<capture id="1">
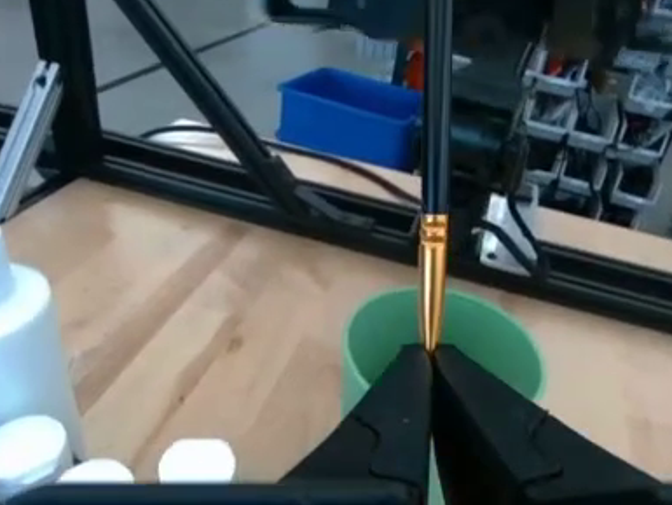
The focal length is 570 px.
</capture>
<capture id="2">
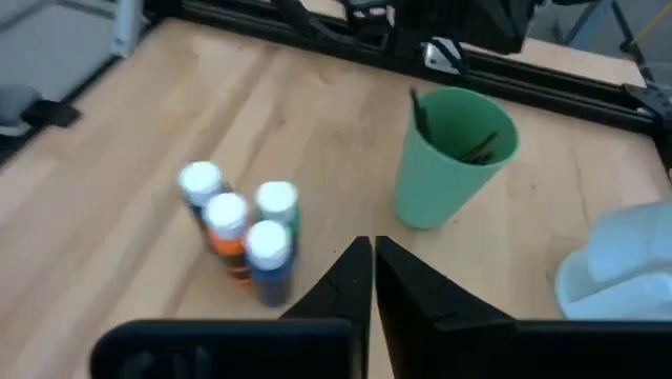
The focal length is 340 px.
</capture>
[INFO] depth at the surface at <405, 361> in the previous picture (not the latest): 4 in
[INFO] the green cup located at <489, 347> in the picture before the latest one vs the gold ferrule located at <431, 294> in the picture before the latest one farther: the green cup
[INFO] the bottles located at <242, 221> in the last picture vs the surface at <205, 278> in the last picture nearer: the bottles located at <242, 221> in the last picture
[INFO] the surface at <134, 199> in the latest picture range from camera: 13 in
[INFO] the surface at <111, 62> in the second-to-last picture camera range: 122 in
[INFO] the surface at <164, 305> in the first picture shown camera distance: 17 in
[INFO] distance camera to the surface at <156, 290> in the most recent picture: 11 in
